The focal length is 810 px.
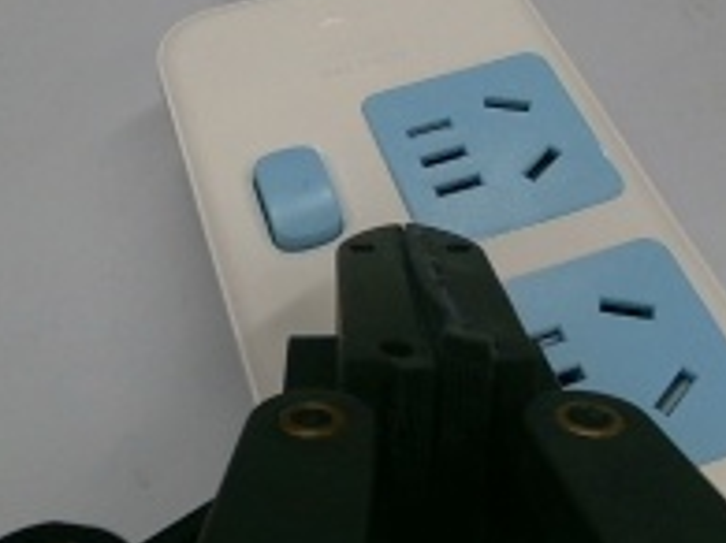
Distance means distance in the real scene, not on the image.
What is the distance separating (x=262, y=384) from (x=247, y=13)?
0.272ft

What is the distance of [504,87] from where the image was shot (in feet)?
0.464

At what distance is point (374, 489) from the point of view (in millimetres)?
66

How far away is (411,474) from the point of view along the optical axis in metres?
0.078

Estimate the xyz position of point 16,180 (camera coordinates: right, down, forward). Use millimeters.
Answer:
(-74, -20, 172)

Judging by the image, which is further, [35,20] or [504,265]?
[35,20]

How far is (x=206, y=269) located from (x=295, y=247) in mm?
39

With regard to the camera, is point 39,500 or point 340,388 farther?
point 39,500

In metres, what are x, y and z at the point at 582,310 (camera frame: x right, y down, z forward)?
(0.032, 0.006, 0.118)

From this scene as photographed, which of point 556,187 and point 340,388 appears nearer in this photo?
point 340,388

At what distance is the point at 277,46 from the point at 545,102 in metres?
0.049

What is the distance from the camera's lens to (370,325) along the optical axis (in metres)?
0.085

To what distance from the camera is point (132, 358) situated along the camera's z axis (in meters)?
0.148

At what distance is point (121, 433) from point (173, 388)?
12 mm

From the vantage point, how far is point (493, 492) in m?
0.079

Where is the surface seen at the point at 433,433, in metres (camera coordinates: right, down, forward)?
(0.007, 0.016, 0.079)

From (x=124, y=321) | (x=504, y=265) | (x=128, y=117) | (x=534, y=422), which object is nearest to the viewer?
(x=534, y=422)

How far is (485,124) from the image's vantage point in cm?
13.7

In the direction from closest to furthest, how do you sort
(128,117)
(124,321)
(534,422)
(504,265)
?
(534,422)
(504,265)
(124,321)
(128,117)

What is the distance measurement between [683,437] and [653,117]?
90 mm

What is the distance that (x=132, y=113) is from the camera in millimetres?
181

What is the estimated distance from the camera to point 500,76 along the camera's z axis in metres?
0.143

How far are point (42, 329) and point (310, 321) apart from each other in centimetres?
6.6
